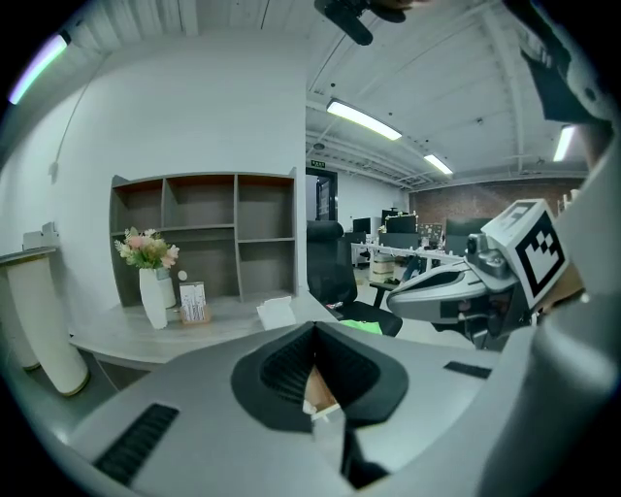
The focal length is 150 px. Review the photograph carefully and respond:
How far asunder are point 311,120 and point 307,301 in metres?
2.557

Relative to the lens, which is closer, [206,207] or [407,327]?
[206,207]

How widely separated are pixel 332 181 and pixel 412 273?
2748 mm

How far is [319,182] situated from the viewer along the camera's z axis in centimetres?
371.3

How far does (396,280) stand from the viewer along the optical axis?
8.306 ft

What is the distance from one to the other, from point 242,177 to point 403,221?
7.459ft

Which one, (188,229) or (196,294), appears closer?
(196,294)

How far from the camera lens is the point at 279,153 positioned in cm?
67.6

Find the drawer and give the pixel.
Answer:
(317, 392)

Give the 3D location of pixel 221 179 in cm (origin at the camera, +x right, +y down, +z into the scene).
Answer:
(-38.6, -30.3, 52.9)

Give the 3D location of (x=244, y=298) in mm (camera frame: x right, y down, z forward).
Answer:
(-321, 230, 631)

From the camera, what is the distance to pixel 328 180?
11.523 ft

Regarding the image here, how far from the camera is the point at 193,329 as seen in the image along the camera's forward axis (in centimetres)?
36.4

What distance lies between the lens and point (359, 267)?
12.305ft

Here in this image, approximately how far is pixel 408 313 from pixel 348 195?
12.441 feet

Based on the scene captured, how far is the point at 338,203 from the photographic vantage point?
344.7cm

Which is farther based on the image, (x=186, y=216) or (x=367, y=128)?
(x=367, y=128)

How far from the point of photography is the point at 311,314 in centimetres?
51.4
